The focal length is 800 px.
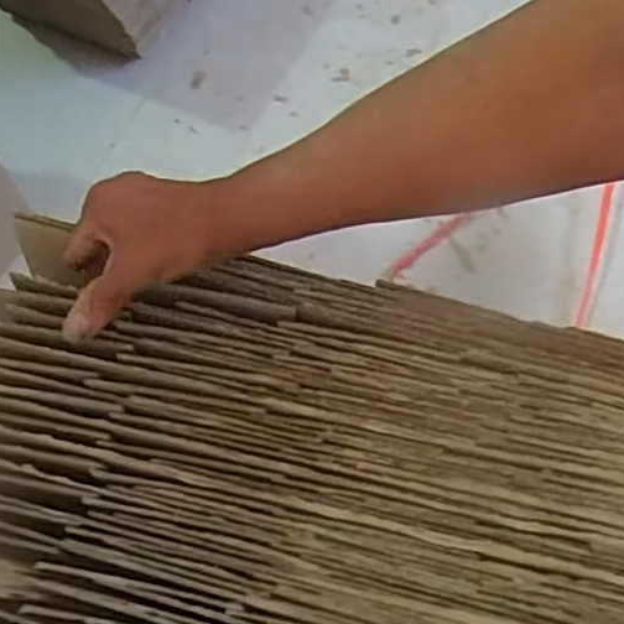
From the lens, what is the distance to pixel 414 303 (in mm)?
450

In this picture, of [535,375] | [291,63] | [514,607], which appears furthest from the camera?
[291,63]

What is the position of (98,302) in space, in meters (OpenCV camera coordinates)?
(-0.114, -0.006, 0.430)

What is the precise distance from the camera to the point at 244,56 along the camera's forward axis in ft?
2.623

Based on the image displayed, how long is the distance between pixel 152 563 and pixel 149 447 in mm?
57

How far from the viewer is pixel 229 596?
394mm

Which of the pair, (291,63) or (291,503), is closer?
(291,503)

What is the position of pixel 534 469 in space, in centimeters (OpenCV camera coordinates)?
(11.0, 7.7, 40.5)

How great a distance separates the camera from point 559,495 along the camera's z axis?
39.9cm

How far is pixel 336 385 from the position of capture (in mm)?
433

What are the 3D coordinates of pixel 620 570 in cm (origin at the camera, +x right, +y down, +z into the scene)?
(14.2, 11.7, 38.3)

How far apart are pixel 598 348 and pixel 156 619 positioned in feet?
0.856

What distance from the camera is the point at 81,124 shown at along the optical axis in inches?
30.12

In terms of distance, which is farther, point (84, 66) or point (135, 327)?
point (84, 66)

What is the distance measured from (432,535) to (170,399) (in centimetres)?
15.2

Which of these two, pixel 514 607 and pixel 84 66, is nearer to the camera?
pixel 514 607

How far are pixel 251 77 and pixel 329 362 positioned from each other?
17.47 inches

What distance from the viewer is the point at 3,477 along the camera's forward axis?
1.402ft

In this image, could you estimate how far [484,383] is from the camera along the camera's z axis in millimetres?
429

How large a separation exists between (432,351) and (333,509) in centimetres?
9.9

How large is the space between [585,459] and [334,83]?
487 mm

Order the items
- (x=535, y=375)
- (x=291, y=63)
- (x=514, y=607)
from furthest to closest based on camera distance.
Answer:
(x=291, y=63)
(x=535, y=375)
(x=514, y=607)

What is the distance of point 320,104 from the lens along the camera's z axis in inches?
30.28
